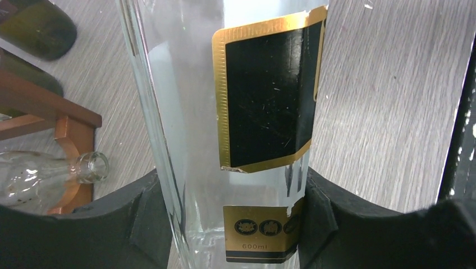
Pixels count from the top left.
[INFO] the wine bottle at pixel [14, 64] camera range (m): 0.258
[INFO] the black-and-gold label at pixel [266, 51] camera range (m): 0.068
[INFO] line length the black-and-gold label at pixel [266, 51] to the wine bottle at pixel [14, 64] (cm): 31.8
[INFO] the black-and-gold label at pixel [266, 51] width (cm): 3.2
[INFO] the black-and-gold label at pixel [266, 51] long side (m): 0.046
